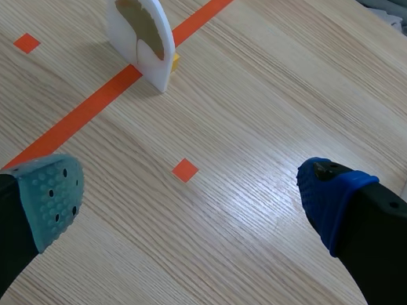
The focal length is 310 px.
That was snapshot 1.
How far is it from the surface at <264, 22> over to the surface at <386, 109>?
Roughly 19.9cm

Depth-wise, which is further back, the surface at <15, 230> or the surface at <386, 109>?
The surface at <386, 109>

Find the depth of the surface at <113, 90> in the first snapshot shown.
Roughly 33.1cm

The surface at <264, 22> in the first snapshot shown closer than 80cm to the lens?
Yep

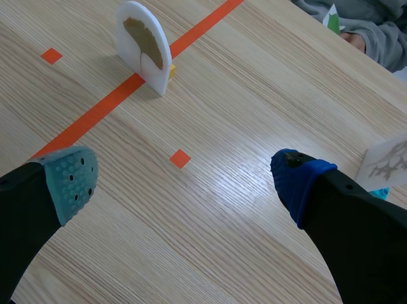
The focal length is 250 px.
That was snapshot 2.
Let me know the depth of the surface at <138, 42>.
Roughly 29.1cm

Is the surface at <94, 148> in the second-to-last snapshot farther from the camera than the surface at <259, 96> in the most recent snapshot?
Nope

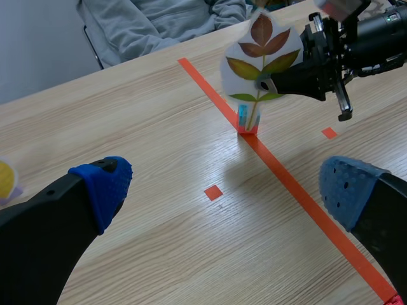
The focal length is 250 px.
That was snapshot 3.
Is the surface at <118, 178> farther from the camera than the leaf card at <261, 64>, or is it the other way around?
The leaf card at <261, 64>

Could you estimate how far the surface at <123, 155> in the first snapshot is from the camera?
Roughly 30.4cm

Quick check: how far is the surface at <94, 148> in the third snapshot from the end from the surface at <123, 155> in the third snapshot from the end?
Roughly 2.8cm

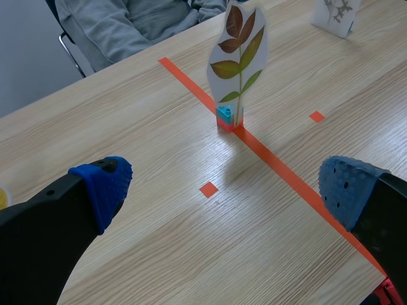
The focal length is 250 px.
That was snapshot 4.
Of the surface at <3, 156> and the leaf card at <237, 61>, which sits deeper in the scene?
The surface at <3, 156>

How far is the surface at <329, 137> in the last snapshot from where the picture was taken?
Roughly 38.2cm

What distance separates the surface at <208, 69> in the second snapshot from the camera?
Roughly 37.1cm

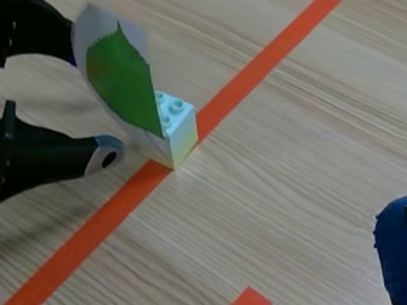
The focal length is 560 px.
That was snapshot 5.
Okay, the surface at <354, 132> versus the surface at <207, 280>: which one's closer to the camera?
The surface at <207, 280>

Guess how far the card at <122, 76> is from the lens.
Roughly 33.4cm

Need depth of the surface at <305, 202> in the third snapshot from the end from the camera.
Roughly 33.7cm

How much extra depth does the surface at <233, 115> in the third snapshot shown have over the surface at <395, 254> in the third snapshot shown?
Roughly 36.3cm

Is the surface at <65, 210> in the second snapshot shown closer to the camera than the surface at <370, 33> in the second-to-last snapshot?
Yep

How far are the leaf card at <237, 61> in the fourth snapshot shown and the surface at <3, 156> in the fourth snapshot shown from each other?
Roughly 43.4cm

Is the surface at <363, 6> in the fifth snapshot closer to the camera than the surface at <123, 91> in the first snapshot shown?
Nope

